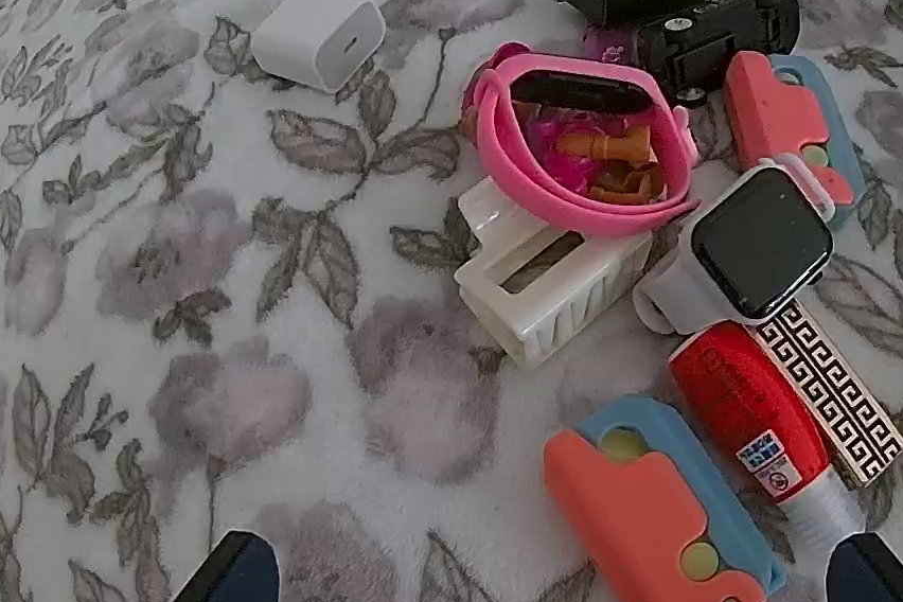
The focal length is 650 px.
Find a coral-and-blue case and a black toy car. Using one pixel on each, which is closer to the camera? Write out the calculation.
Coral-and-blue case: at (657, 525), depth ~ 16.0 cm
Black toy car: at (716, 35), depth ~ 20.9 cm
Depths: 16.0 < 20.9
Closer to the camera: coral-and-blue case
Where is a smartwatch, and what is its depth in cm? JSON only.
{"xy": [756, 249], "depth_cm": 15.9}
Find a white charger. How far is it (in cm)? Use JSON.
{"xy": [317, 39], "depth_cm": 22.3}
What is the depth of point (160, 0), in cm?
28.9
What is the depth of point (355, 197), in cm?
22.2
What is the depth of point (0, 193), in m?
0.250
